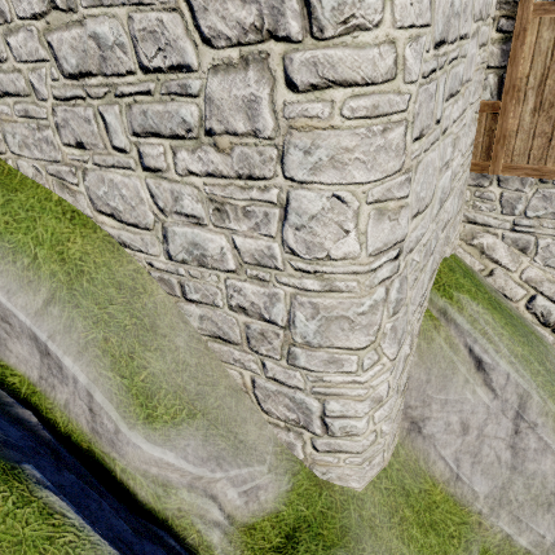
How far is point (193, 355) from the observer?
4454mm

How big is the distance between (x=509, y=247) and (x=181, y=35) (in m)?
5.68

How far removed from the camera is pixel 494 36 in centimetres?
515

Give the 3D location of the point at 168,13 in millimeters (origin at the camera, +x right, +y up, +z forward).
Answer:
(-722, 1771, 2785)

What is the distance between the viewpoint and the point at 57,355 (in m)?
4.10

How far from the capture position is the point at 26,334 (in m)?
4.23

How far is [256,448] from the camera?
4545 mm

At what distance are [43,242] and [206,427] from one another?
251 cm

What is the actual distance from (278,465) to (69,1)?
4.71 metres

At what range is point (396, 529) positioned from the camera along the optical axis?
15.6 feet

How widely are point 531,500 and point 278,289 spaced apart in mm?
4199

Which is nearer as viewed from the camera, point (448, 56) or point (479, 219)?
point (448, 56)

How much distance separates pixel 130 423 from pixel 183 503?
95 cm

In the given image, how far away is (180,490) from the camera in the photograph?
411cm

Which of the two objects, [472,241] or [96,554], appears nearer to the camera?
[96,554]

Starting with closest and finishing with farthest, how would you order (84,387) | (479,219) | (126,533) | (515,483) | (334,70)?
(334,70) < (126,533) < (84,387) < (515,483) < (479,219)

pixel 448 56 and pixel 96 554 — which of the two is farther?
pixel 448 56

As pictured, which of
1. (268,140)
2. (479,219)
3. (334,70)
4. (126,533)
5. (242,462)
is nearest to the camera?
(334,70)

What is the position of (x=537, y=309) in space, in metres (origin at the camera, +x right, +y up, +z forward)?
(4.09, -0.51, 6.33)

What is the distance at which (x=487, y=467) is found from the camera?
5.02 metres

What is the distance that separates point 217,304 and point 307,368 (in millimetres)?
1065

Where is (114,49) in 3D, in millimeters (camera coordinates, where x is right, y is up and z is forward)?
(-1234, 1736, 3185)

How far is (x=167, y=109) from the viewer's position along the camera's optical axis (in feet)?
10.5
